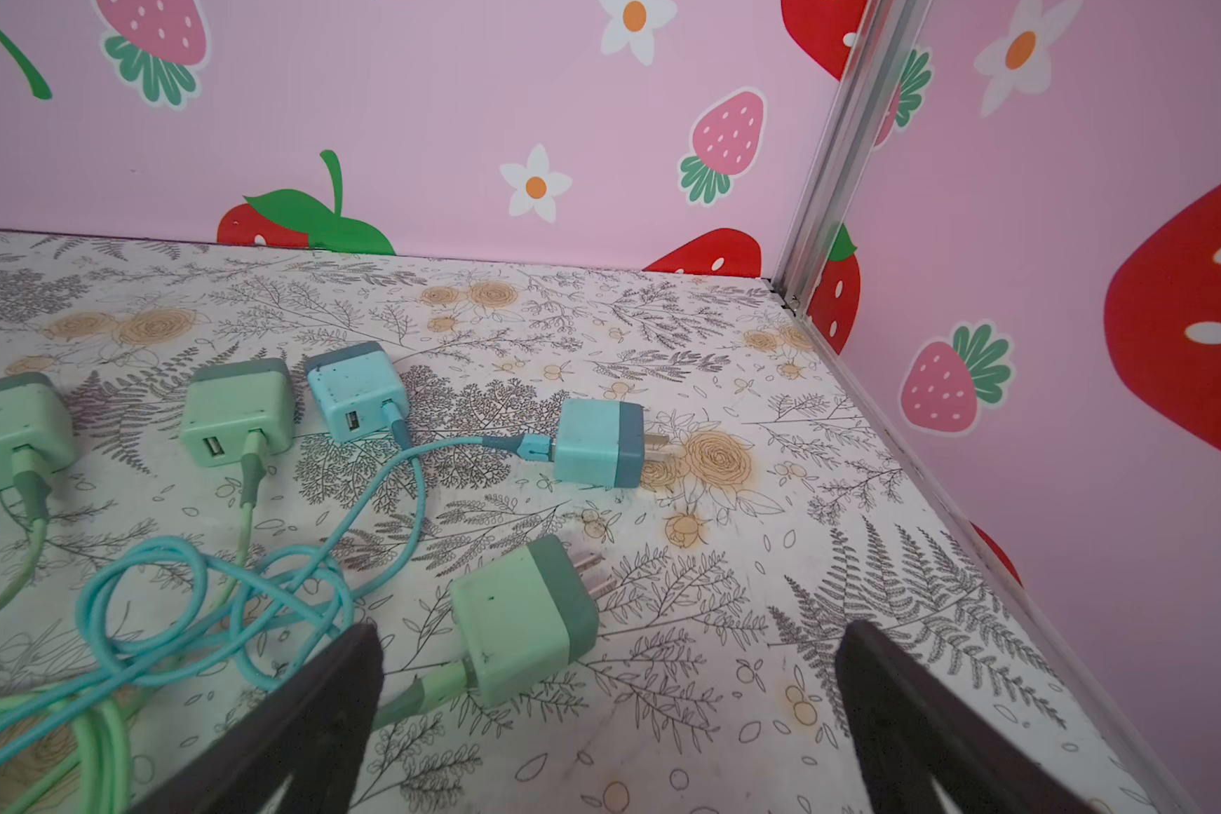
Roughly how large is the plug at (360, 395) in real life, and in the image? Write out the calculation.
True size ~ 4.9 cm
Opposite edges: (344, 347), (373, 432)
Size in pixels = sqrt((373 - 344)**2 + (432 - 347)**2) = 90 px
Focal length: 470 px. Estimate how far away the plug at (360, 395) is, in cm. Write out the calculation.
Depth = focal length * true size / size in pixels = 470 * 4.9 / 90 = 25.6 cm
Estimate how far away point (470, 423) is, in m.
0.27
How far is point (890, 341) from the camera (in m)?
0.39
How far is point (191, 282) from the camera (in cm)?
34.6
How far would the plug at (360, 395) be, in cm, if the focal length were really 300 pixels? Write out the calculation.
Depth = focal length * true size / size in pixels = 300 * 4.9 / 90 = 16.3 cm
